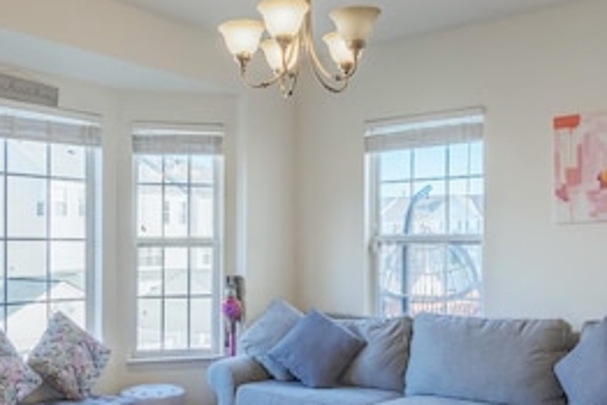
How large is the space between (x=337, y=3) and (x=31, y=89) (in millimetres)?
1868

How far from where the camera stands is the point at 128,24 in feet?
12.5

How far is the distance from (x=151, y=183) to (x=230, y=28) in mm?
2231

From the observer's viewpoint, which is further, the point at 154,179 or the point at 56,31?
the point at 154,179

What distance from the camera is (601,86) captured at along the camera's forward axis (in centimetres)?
368

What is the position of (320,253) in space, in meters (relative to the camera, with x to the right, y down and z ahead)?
(0.12, 0.39, 4.71)

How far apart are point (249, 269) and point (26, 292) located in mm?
1457

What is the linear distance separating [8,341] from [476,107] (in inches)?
122

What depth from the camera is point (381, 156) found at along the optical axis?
4567 mm

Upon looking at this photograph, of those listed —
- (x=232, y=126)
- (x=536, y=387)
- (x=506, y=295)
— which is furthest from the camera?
(x=232, y=126)

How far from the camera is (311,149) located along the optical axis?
15.8ft

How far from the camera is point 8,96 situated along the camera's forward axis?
3.76m

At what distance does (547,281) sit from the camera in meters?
3.76

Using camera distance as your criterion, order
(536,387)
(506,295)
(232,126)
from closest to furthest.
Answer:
(536,387) < (506,295) < (232,126)

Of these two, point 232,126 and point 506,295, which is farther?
point 232,126

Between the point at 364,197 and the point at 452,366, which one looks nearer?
the point at 452,366

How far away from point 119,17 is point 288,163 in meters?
1.61

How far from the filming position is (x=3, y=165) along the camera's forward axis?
383 centimetres

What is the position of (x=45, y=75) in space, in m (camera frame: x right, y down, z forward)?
(-1.58, -0.76, 3.96)

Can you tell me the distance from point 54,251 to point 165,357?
3.38 feet

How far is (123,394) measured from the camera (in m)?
3.89

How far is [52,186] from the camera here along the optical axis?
4051mm

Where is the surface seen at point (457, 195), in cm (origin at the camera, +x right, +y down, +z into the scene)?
(99, -3, 420)
